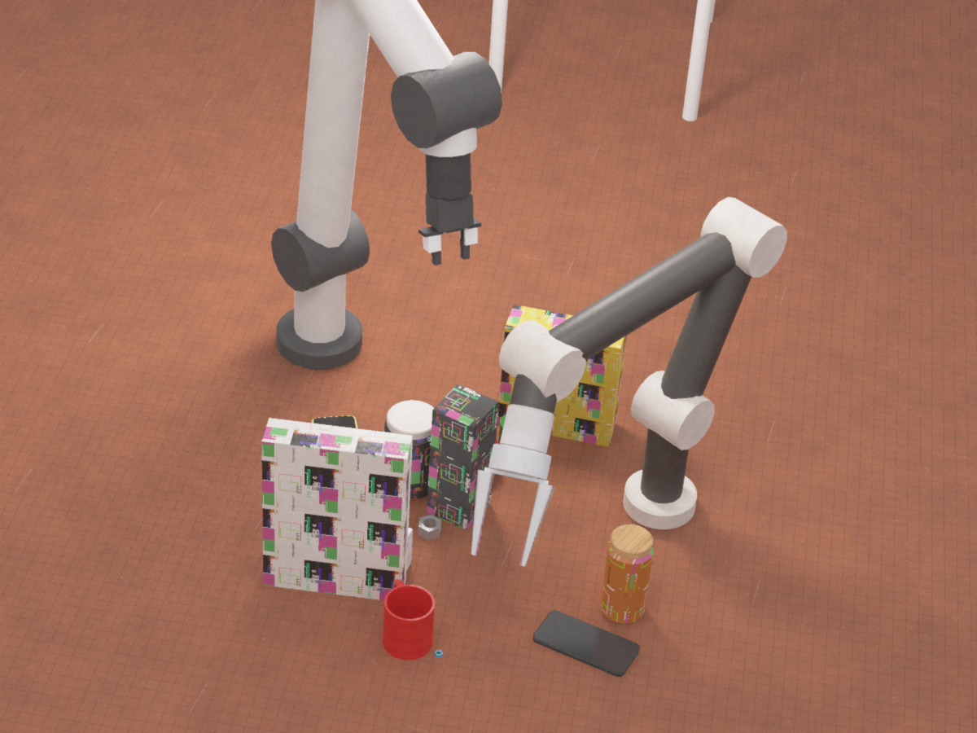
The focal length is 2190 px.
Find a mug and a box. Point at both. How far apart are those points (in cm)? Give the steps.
Mug: at (408, 621), depth ≈ 301.4 cm
Box: at (335, 508), depth ≈ 304.9 cm
Offset in the image plane ≈ 18.5 cm
Depth offset = 304.9 − 301.4 = 3.5 cm
Total distance = √(offset in the image plane² + depth offset²) = √(18.5² + 3.5²) = 18.8 cm
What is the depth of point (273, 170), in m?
3.987
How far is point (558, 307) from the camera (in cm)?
371.6
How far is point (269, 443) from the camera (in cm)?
298.8
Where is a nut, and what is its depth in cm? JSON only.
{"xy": [429, 523], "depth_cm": 327.1}
